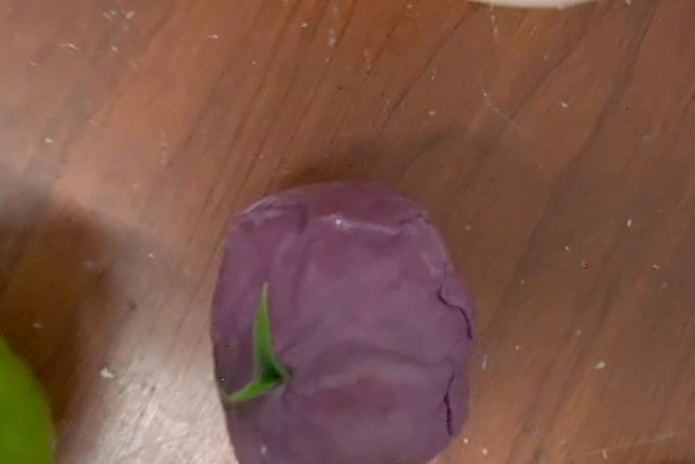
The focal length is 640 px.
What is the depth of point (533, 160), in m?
0.164
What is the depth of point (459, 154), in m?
0.162
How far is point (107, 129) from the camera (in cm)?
15.3
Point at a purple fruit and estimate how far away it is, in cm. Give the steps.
Position in the image: (342, 304)
Edge pixels: (215, 369), (472, 311)
Size in the image = √((472 − 215)² + (369 − 311)²) = 263 px
True size ≈ 4.8 cm
Depth = focal length × true size ÷ size in the image = 640 × 4.8 ÷ 263 = 11.7 cm
